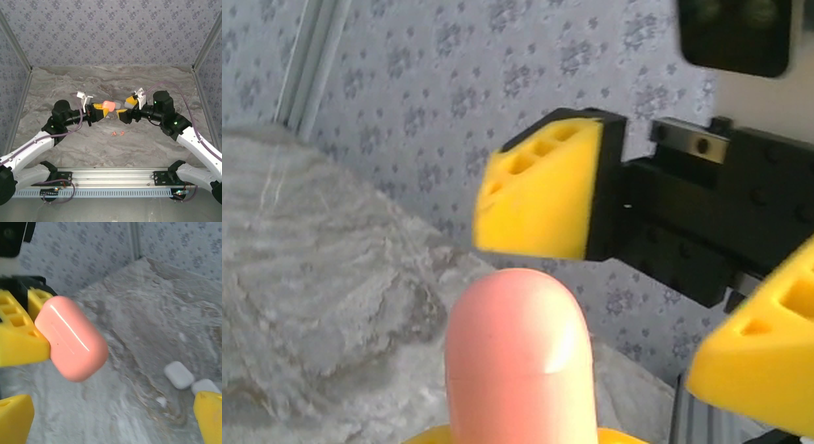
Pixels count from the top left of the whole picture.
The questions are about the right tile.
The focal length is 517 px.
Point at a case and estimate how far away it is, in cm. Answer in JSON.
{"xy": [523, 398], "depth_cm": 6.5}
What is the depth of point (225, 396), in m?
0.38
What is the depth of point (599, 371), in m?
0.65
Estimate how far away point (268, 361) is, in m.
0.43
